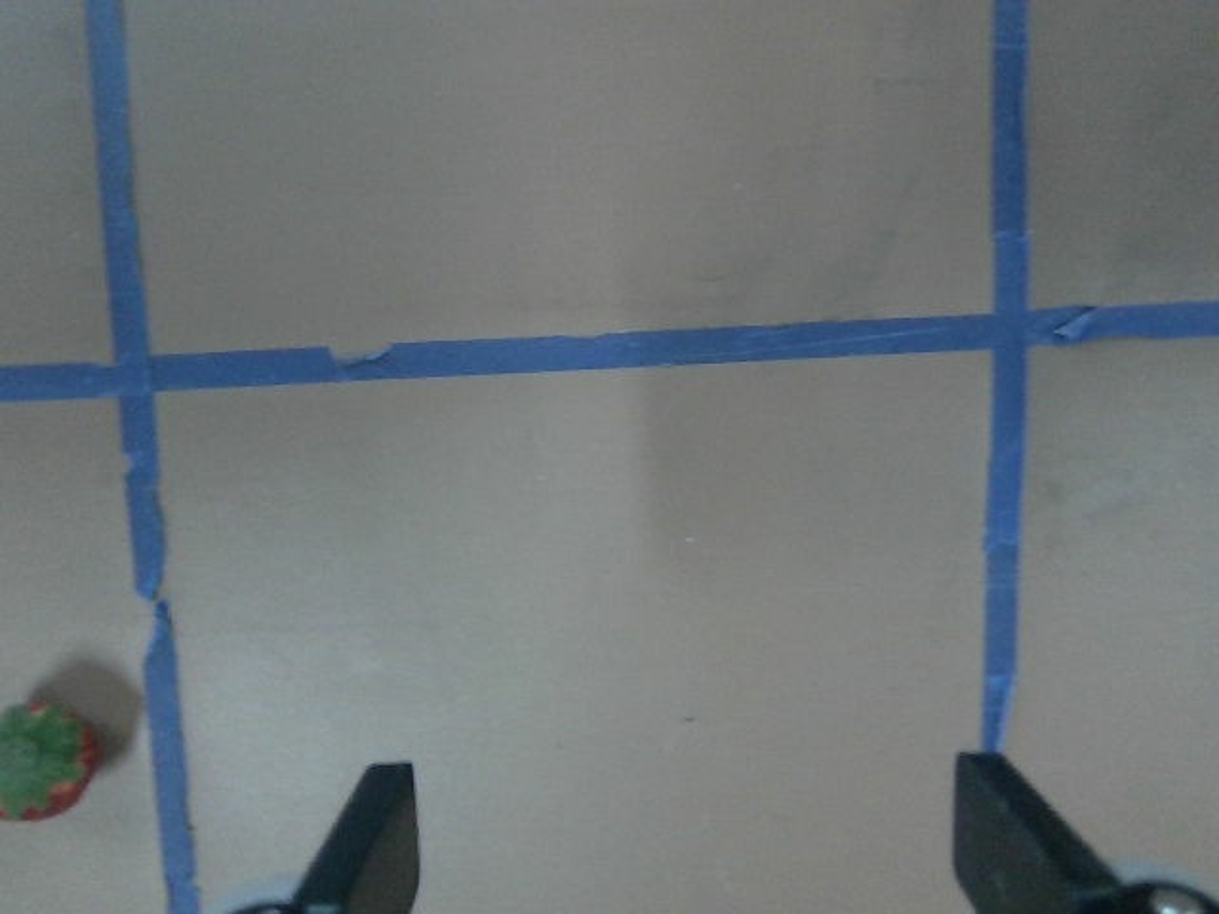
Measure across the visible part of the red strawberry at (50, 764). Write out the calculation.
True size ≈ 2.8 cm
Edges: (50, 705), (50, 815)
Size in pixels = 815 - 705 = 110 px
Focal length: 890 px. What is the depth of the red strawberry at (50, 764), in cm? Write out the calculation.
Depth = focal length · true size / size in pixels = 890 · 2.8 / 110 = 22.7 cm
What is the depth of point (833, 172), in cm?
24.1
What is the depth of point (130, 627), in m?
0.249
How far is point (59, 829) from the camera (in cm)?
25.5
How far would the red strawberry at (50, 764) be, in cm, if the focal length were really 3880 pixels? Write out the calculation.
Depth = focal length · true size / size in pixels = 3880 · 2.8 / 110 = 98.8 cm
